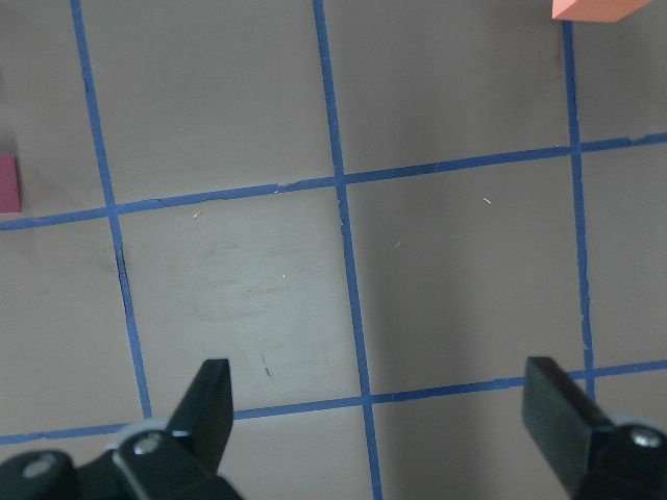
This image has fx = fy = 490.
Input: How far away from the viewer does the surface at column 249, row 183 sit? Measure in mm. Answer in a sentence.
Output: The estimated depth of the surface at column 249, row 183 from the camera is 498mm.
Input: If you stretched a string from the surface at column 60, row 256 straight to the surface at column 249, row 183, how long would it be? Measure in mm. Answer in a sentence.
Output: The estimated distance from the surface at column 249, row 183 to the surface at column 60, row 256 is 214mm.
Input: What is the distance between the surface at column 424, row 328 and the surface at column 116, row 54, measured point to point? Measure in mm. Answer in a sentence.
Output: Between the surface at column 424, row 328 and the surface at column 116, row 54, the distance is 418mm.
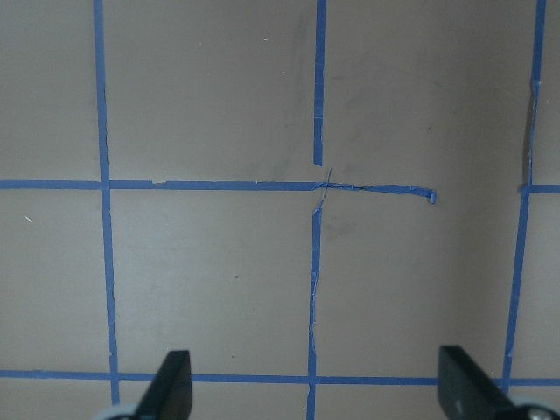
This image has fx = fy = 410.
Input: How far away from the viewer does the surface at column 140, row 221 sit? Measure in mm. Answer in a sentence.
Output: The estimated depth of the surface at column 140, row 221 from the camera is 469mm.
Input: If you stretched a string from the surface at column 393, row 386 straight to the surface at column 502, row 30, how long would it be? Measure in mm. Answer in a sentence.
Output: The estimated distance from the surface at column 502, row 30 to the surface at column 393, row 386 is 423mm.
Input: What is the distance between the surface at column 243, row 292 and the surface at column 547, row 157, measured point to point? Measure in mm. Answer in a sentence.
Output: Between the surface at column 243, row 292 and the surface at column 547, row 157, the distance is 376mm.
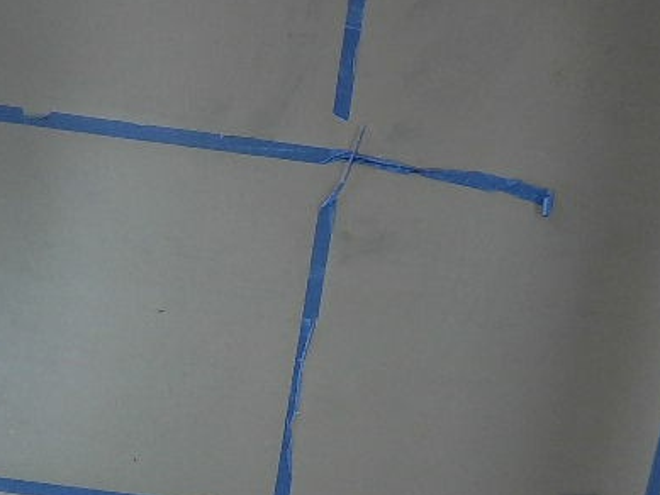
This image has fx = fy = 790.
Input: How far away from the viewer does the surface at column 630, row 377 sit? Measure in mm. Answer in a sentence.
Output: The estimated depth of the surface at column 630, row 377 from the camera is 512mm.
Input: If you stretched a string from the surface at column 630, row 377 straight to the surface at column 55, row 314, how long would it be? Measure in mm. Answer in a sentence.
Output: The estimated distance from the surface at column 55, row 314 to the surface at column 630, row 377 is 360mm.
Input: What is the distance between the surface at column 195, row 209 and the surface at column 536, row 278, measured point to point? Measure in mm. Answer in a sentence.
Output: Between the surface at column 195, row 209 and the surface at column 536, row 278, the distance is 212mm.
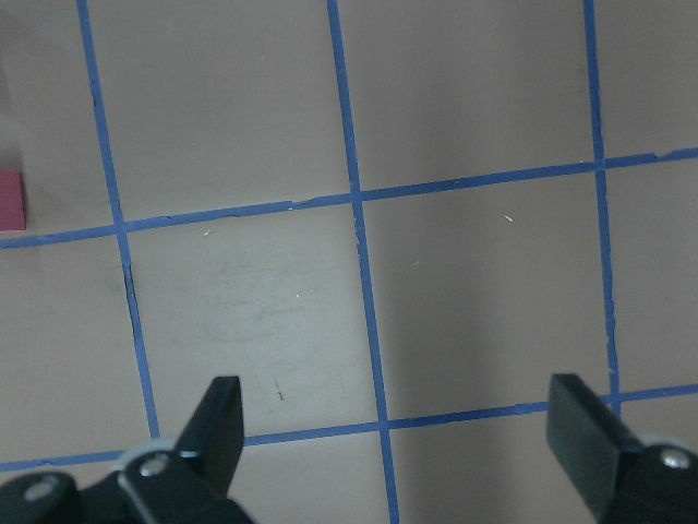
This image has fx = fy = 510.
Input: How far away from the viewer does the surface at column 235, row 132 sit? Measure in mm. Answer in a sentence.
Output: The estimated depth of the surface at column 235, row 132 from the camera is 496mm.
Input: If you stretched a string from the surface at column 372, row 294 straight to the surface at column 394, row 179, how long would it be? Measure in mm. Answer in a sentence.
Output: The estimated distance from the surface at column 394, row 179 to the surface at column 372, row 294 is 116mm.
Input: What is the distance between the surface at column 565, row 72 and the surface at column 606, row 130, measured point to point? Measure in mm. Answer in a sentence.
Output: Between the surface at column 565, row 72 and the surface at column 606, row 130, the distance is 68mm.
